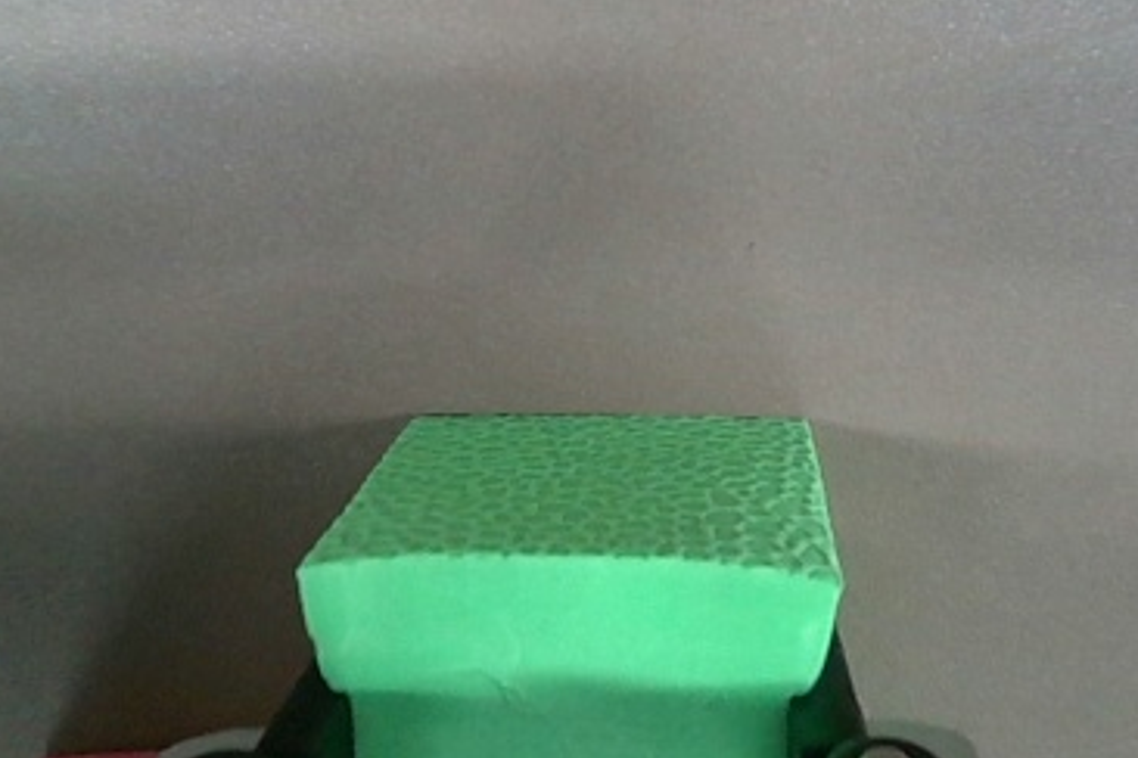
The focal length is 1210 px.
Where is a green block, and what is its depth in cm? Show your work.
Location: (570, 613)
Opposite edges: (346, 689), (800, 689)
Size in the image = 800 - 346 = 454 px
Actual size ~ 4.9 cm
Distance = focal length * actual size / size in the image = 1210 * 4.9 / 454 = 13.1 cm
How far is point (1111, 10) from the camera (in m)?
0.171
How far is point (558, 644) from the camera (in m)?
0.128
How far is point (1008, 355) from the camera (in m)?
0.180
